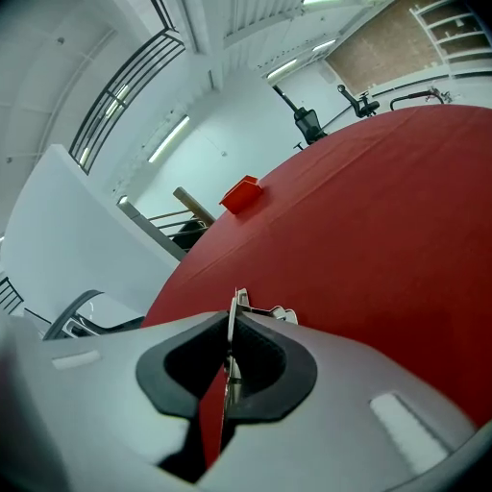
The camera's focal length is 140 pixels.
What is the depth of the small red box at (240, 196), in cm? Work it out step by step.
Actual span: about 13.3 cm
Opposite edges: (227, 208), (257, 181)
Apparent span = sqrt((257 - 227)^2 + (208 - 181)^2) = 40 px
Distance = focal length * actual span / apparent span = 140 * 13.3 / 40 = 46.5 cm
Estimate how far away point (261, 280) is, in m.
0.19
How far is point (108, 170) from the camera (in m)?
2.03
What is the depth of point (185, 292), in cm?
35.2
